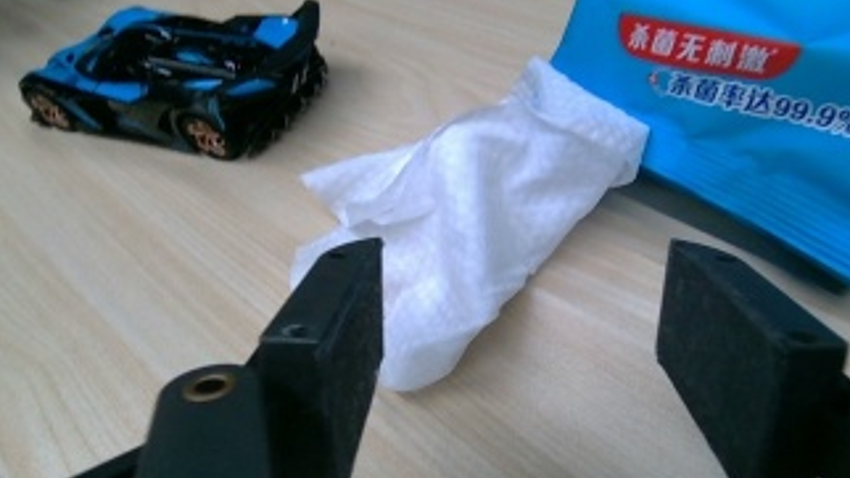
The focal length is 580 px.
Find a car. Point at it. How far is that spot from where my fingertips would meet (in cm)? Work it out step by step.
Where the fingertips would meet: at (511, 270), depth ≈ 11.2 cm
Car: at (180, 59), depth ≈ 23.1 cm
Ahead = object depth − fingertip depth = 23.1 − 11.2 = 11.9 cm
Right of the fingertips ≈ -12.5 cm
Down from the fingertips ≈ -7.9 cm
Distance = √(ahead² + right² + down²) = √(11.9² + (-12.5)² + (-7.9)²) = 19.0 cm
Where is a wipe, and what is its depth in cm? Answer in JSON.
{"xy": [476, 217], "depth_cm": 14.3}
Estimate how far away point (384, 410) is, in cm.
14.6
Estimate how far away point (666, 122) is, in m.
0.161
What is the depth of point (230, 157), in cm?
22.2
